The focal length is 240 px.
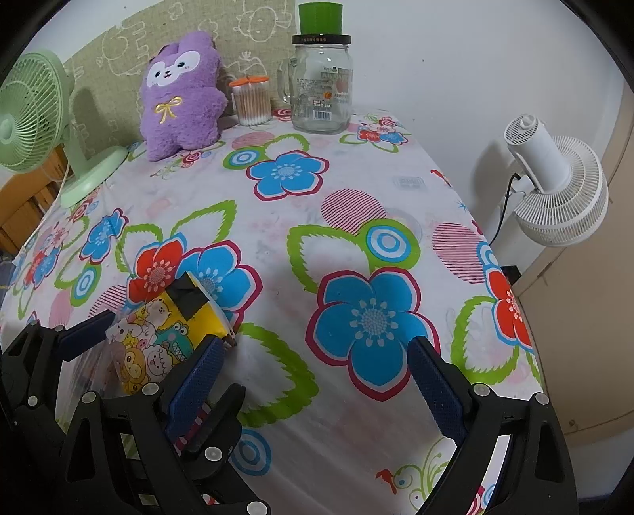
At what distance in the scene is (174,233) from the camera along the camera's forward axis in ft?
0.61

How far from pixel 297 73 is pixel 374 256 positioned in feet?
0.83

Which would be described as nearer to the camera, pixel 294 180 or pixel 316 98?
pixel 294 180

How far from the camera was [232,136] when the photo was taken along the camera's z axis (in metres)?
0.30

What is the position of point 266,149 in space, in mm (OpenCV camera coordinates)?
(-58, -147, 265)

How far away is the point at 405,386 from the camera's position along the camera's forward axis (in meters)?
0.12

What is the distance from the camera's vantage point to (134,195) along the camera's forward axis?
231 millimetres

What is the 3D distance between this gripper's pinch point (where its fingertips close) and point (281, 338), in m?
0.02

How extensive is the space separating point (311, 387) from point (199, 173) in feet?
0.82

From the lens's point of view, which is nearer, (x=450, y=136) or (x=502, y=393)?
(x=502, y=393)

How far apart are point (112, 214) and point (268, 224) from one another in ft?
0.70

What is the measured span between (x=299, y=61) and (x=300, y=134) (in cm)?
10.4

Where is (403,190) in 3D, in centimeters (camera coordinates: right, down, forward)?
(8.5, -7.8, 21.5)

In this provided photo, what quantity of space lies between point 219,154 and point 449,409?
32.6 cm

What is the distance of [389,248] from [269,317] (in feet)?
0.32

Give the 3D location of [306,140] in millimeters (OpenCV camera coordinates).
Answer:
(-10, -165, 276)

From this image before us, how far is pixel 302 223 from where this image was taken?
18.8cm

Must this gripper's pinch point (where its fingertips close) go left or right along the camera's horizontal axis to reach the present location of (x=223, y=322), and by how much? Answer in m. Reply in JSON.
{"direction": "left", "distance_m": 0.050}

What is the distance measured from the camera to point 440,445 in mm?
95

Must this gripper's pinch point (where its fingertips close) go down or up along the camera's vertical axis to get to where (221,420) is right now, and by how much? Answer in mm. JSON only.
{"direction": "down", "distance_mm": 22}

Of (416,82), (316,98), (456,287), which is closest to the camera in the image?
(456,287)

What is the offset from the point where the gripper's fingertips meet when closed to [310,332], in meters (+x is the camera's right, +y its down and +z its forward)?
(-0.004, -0.001, 0.009)

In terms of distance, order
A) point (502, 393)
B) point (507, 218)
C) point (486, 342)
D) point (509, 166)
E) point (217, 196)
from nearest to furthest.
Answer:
1. point (502, 393)
2. point (486, 342)
3. point (217, 196)
4. point (507, 218)
5. point (509, 166)

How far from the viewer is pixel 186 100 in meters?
0.23

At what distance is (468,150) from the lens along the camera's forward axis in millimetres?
446

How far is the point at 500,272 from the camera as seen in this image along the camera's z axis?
161 millimetres

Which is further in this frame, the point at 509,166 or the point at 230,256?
the point at 509,166
